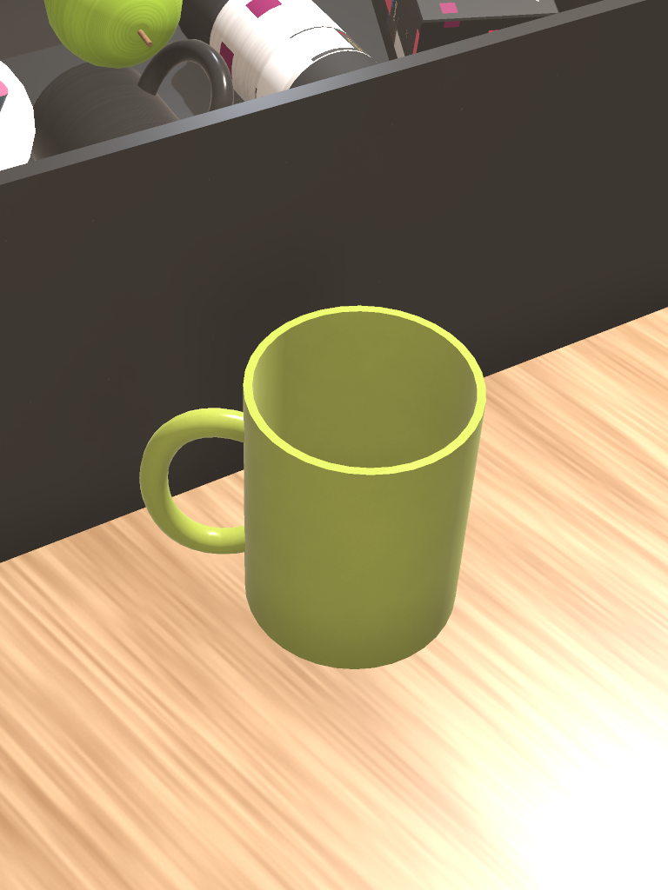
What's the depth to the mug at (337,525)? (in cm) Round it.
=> Roughly 49 cm from the viewpoint.
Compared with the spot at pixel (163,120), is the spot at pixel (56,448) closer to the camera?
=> Yes.
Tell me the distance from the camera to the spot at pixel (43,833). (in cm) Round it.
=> About 50 cm.
